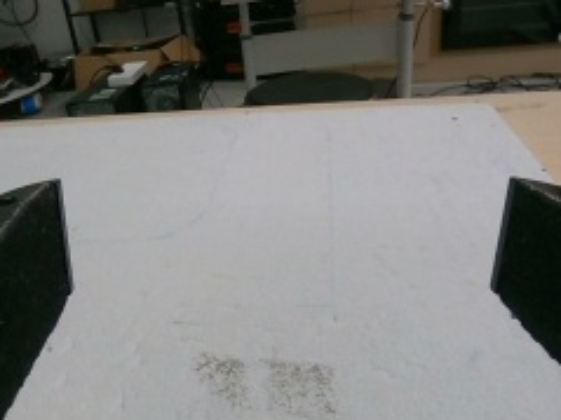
How far from the camera would you say the spot at pixel 372,116 is?
A. 16 in
B. 33 in
A
What's the depth to the faint stain near 275,385?
A. 11 in
B. 28 in
C. 18 in
D. 7 in
D
What is the range offset of the spot at pixel 428,34 behind the spot at pixel 242,378?
A. 412 in
B. 91 in
C. 43 in
D. 194 in
B
Is it the case that the spot at pixel 552,294 is closer to the camera than the spot at pixel 287,233?
A. No
B. Yes
B
The spot at pixel 393,184 is how far from the camera?
A. 6 in
B. 1 in
C. 3 in
D. 12 in
D
